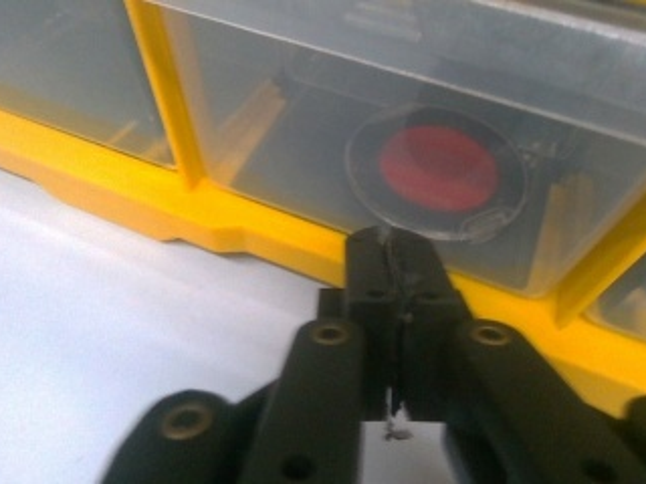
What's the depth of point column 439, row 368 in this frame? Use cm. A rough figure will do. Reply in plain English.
Roughly 7 cm.
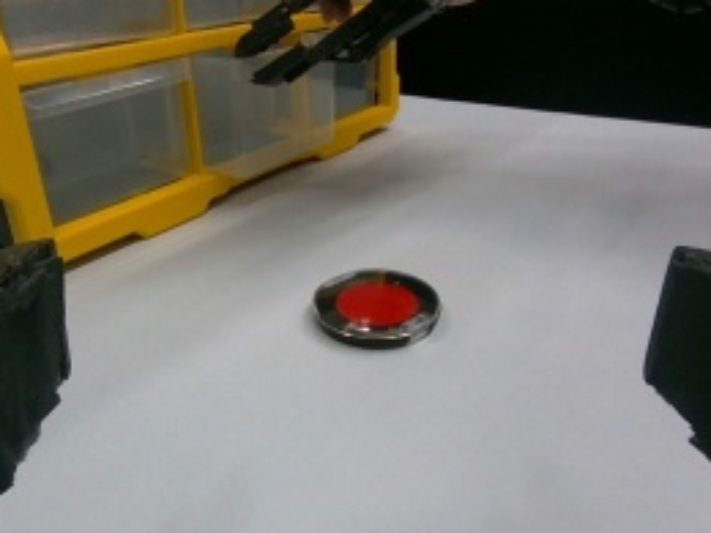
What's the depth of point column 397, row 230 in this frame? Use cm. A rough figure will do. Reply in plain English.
Roughly 39 cm.
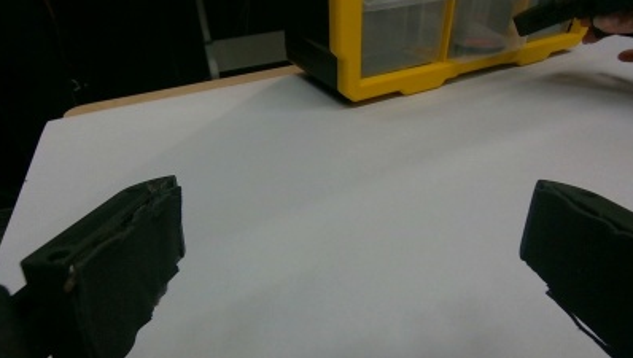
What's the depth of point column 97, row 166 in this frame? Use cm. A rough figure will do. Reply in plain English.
Roughly 29 cm.
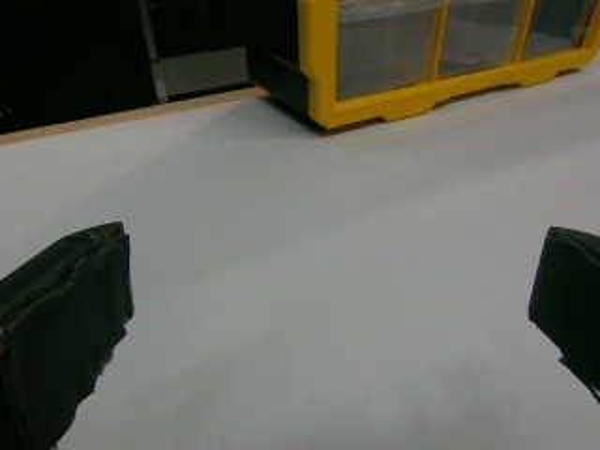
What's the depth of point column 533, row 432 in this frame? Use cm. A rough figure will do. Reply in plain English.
Roughly 15 cm.
